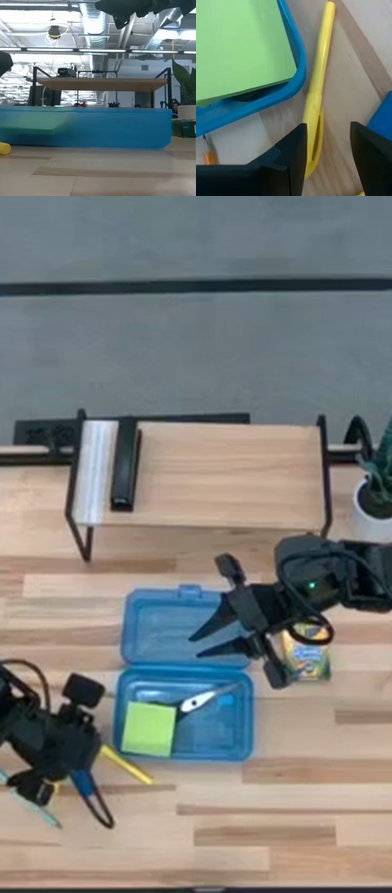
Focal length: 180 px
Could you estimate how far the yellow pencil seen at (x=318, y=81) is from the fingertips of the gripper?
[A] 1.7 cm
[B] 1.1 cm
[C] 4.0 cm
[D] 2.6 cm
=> C
